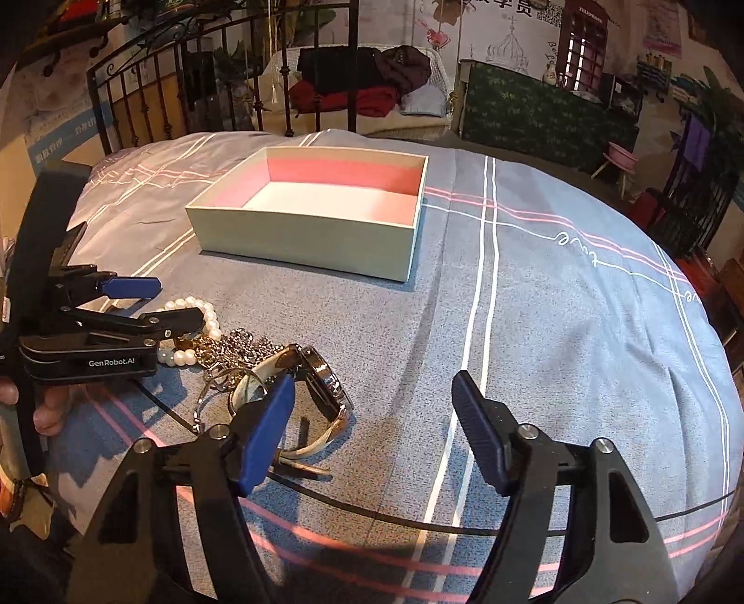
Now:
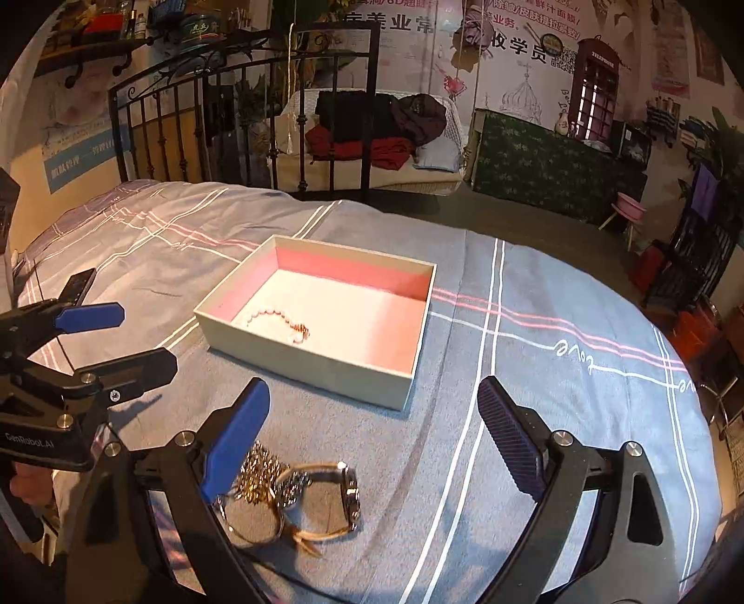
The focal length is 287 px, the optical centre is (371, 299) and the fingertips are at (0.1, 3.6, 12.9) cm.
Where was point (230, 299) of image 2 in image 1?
[223, 198]
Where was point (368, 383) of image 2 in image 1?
[369, 249]
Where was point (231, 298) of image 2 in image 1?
[224, 198]
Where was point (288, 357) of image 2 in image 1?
[282, 230]
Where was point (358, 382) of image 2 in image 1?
[358, 249]
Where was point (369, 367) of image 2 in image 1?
[368, 222]
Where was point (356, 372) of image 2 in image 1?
[356, 233]
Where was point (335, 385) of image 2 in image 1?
[333, 259]
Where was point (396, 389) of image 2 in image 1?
[398, 251]
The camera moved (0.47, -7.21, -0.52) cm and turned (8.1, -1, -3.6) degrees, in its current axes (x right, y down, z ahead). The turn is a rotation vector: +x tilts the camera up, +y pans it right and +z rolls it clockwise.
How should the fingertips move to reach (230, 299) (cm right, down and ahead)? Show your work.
Match in image 1: (223, 198)
Lens distortion: too large to triangulate
Depth ≈ 27.6 cm
Right of the camera ≈ -14.8 cm
Down from the camera ≈ -0.1 cm
Offset = (right, down, depth) − fingertips = (-14.8, -0.1, 27.6) − (0.1, 3.6, 12.9) = (-14.9, -3.7, 14.7) cm
Between the fingers? no
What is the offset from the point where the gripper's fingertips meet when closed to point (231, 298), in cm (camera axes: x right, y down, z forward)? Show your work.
Match in image 1: (224, 198)
Lens distortion: too large to triangulate
Depth ≈ 27.9 cm
Right of the camera ≈ -14.8 cm
Down from the camera ≈ -0.2 cm
Offset = (right, down, depth) − fingertips = (-14.8, -0.2, 27.9) − (0.1, 3.6, 12.9) = (-14.9, -3.8, 15.0) cm
Between the fingers? no
